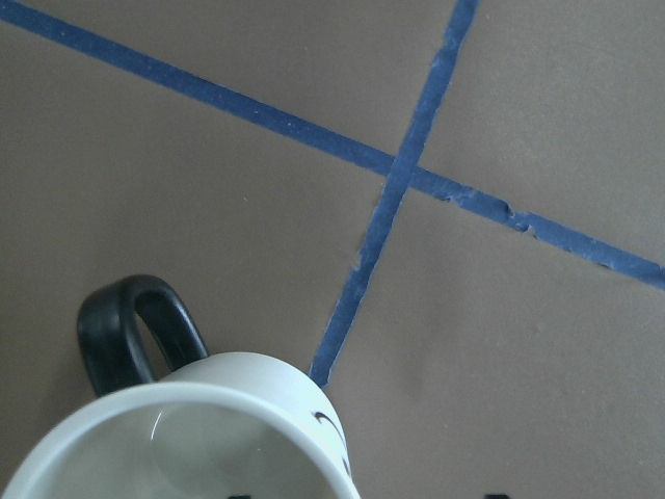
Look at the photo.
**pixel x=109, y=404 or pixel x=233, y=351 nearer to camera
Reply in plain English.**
Pixel x=109, y=404, by the look of it.

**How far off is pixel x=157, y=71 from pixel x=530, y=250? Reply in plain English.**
roughly 0.180 m

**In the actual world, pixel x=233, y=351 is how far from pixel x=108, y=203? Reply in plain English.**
About 0.084 m apart.

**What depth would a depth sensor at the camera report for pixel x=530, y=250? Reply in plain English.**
Estimated at 0.209 m.

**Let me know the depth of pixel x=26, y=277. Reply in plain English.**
Roughly 0.206 m.

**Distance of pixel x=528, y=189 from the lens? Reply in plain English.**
0.210 m or so.

